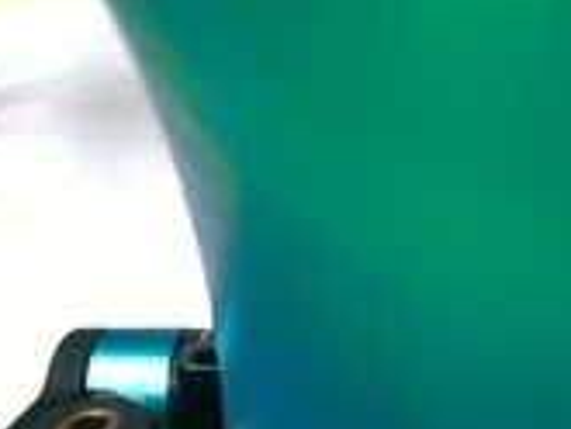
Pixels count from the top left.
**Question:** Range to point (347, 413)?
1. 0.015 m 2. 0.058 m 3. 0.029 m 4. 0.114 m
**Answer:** 2

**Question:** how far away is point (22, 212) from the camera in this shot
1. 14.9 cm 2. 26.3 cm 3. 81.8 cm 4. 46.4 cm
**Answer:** 2

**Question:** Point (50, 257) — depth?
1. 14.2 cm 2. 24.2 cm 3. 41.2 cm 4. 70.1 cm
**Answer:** 2

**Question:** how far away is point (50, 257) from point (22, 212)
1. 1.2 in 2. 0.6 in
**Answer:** 1

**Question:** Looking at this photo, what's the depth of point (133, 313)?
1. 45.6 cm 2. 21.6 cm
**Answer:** 2

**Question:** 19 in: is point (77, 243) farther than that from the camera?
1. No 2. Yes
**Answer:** 1

